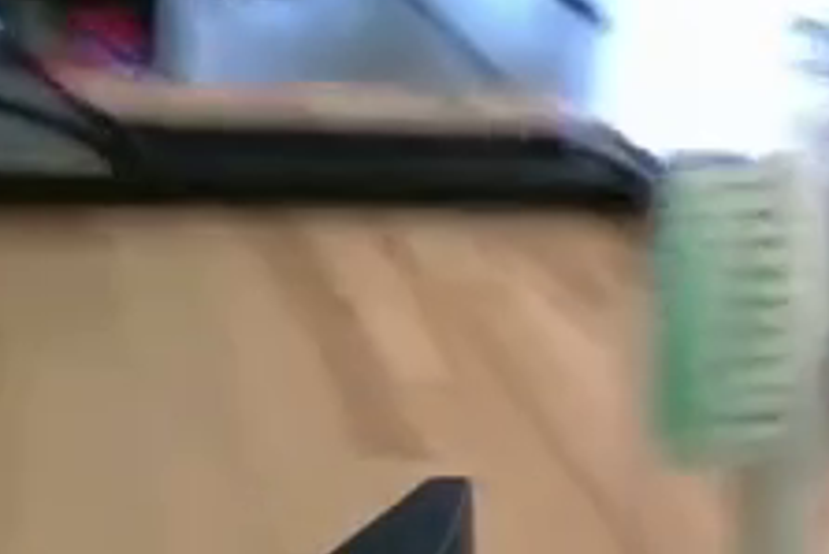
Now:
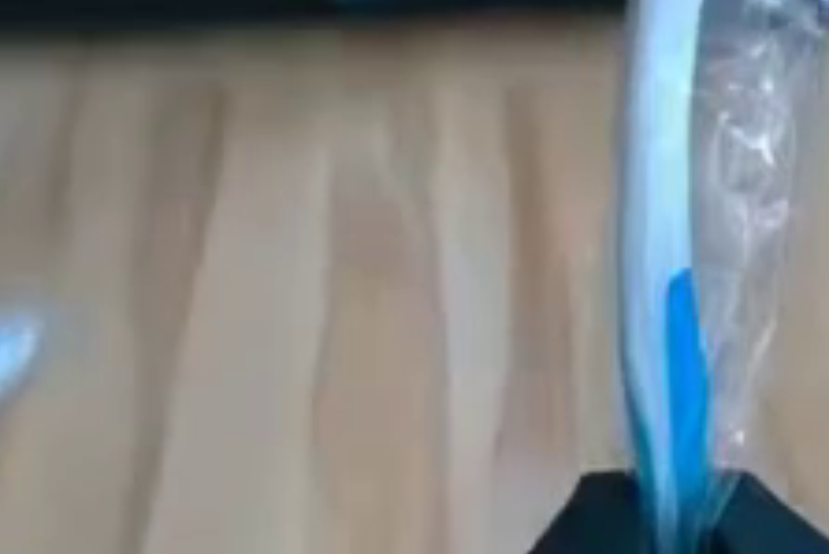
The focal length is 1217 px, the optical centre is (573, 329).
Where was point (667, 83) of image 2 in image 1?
moved
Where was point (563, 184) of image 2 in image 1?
out of view
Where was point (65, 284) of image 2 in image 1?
out of view
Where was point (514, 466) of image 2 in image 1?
out of view
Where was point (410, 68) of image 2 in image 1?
out of view
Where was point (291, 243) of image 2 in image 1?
out of view
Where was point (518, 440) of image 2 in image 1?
out of view
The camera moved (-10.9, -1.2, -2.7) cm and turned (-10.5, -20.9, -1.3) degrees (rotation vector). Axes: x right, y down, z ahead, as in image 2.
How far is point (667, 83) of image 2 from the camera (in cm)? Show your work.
Same point in image 1: it moved, so can't triangulate
Depth by eye ≈ 10.5 cm
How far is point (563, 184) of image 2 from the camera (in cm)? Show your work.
Same point in image 1: out of view, so can't triangulate
Depth by eye ≈ 47.9 cm
